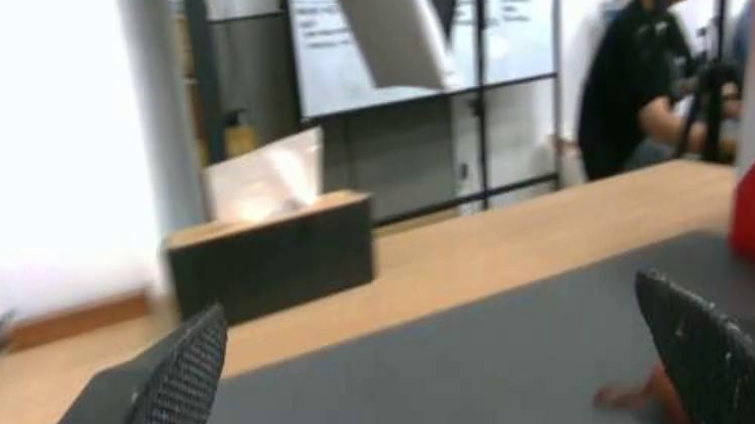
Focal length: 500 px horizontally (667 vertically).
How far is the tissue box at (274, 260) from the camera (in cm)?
50.5
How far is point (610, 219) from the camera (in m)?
0.68
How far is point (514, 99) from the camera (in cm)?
243.0
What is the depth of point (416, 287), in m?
0.53
